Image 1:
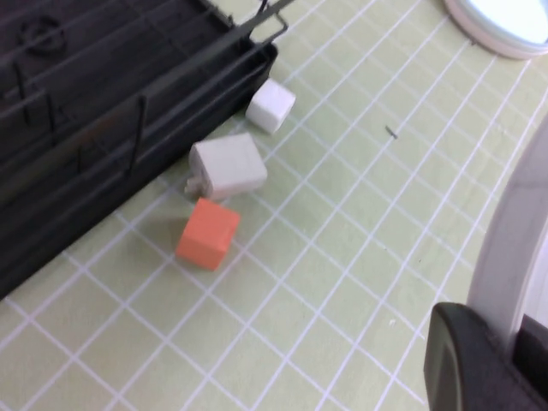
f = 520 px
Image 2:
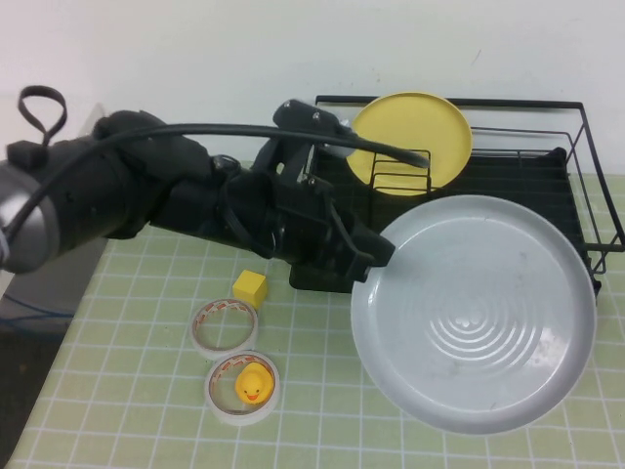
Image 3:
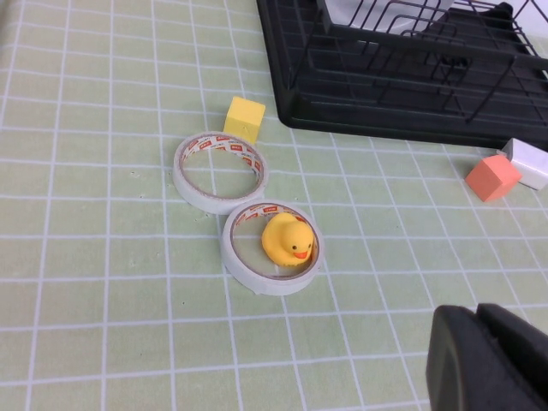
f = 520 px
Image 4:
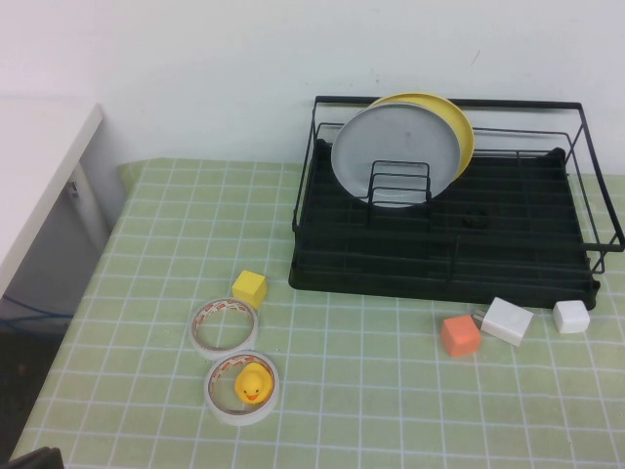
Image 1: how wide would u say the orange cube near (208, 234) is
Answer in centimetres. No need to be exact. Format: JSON {"value_cm": 4}
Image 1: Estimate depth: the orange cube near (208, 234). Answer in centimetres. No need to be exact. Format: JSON {"value_cm": 39}
